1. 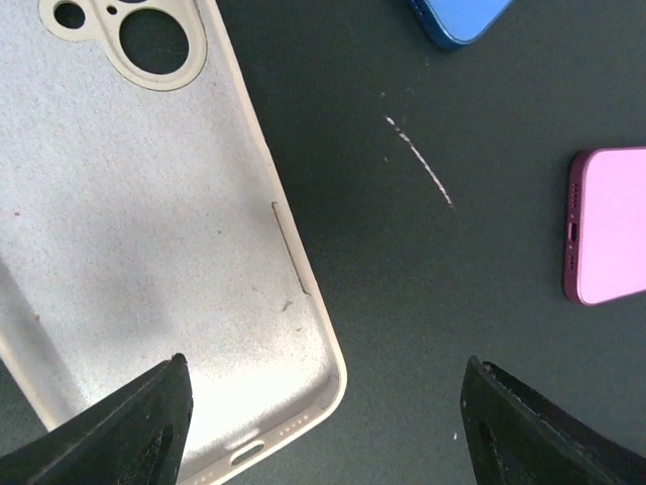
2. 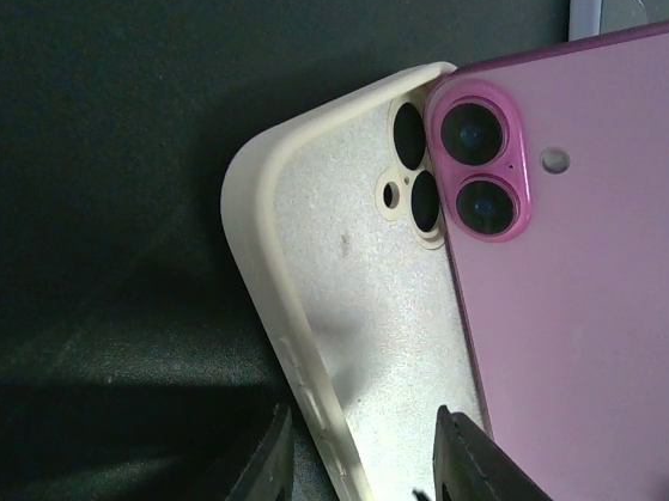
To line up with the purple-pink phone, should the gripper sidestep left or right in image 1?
right
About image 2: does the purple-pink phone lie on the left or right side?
right
